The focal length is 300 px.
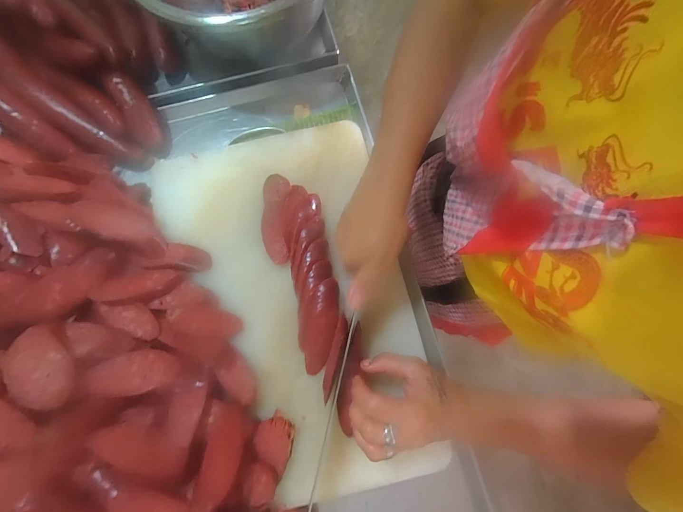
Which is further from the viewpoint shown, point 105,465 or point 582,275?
point 105,465

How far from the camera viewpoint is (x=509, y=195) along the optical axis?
23.5cm

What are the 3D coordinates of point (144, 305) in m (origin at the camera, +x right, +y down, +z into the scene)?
(-0.221, 0.055, 0.340)

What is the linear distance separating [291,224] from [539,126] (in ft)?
0.824

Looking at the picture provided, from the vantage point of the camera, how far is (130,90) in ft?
1.327

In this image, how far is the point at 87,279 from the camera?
1.069 ft

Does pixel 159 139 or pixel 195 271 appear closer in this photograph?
pixel 195 271

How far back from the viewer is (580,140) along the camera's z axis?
177 millimetres

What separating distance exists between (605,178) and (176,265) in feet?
1.331

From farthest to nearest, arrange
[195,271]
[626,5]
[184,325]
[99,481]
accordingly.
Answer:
[195,271] > [184,325] > [99,481] > [626,5]

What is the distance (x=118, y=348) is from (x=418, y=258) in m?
0.394

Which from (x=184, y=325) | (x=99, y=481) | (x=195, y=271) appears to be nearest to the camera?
(x=99, y=481)

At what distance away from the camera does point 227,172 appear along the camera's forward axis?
1.344 feet

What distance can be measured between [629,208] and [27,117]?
621 mm

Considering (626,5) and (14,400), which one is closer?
(626,5)

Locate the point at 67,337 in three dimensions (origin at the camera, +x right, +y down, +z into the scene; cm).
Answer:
(-27.0, 8.1, 30.0)

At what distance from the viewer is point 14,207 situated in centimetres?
35.1

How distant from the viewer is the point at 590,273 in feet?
0.579

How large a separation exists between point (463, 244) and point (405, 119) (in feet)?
0.406

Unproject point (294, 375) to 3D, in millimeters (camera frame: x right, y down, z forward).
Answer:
(-54, 137, 348)

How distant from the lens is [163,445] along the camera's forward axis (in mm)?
283

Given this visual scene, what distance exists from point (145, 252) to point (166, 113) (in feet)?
0.737

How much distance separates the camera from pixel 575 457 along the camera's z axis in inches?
10.72
